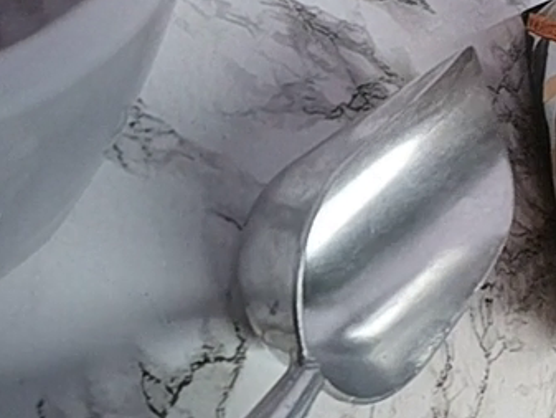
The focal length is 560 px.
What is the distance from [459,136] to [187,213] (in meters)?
0.078

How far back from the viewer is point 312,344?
0.119 meters

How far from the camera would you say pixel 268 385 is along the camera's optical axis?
0.137 meters

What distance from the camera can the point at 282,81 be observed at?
0.172 m

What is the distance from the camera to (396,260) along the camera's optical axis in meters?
0.141

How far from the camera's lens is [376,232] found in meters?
0.137

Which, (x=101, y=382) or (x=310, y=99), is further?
(x=310, y=99)

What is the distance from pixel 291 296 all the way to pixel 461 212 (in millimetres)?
68

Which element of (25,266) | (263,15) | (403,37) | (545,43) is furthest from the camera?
(545,43)

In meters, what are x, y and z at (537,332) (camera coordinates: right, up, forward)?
(0.140, -0.063, 0.272)

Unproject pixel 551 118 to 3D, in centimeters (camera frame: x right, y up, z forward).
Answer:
(15.3, 5.2, 28.5)

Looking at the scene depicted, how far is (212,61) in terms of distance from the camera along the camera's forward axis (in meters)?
0.152

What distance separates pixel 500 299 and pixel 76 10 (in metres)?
0.232

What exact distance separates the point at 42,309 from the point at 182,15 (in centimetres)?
9.0

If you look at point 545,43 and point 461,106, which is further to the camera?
point 545,43

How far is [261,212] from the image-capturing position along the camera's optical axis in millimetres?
128

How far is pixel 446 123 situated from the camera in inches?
5.80

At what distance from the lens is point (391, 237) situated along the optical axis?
0.457 ft

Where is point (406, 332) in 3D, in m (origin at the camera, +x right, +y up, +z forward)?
(0.034, -0.032, 0.140)

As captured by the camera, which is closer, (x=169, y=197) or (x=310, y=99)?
(x=169, y=197)

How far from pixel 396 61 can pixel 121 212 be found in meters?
0.152

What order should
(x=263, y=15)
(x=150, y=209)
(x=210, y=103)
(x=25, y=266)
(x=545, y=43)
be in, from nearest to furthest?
(x=25, y=266) → (x=150, y=209) → (x=210, y=103) → (x=263, y=15) → (x=545, y=43)

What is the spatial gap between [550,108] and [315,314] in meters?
0.235
